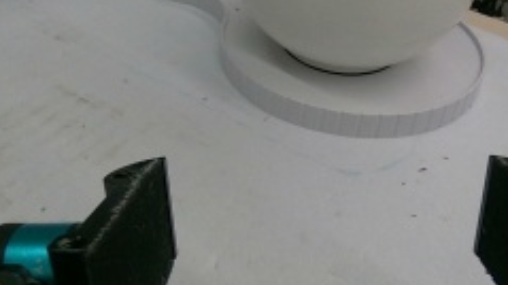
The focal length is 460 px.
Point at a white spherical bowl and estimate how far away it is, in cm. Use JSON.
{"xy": [360, 26], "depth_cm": 21.8}
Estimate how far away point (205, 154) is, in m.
0.23
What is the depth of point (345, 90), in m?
0.26
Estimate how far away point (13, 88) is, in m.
0.26
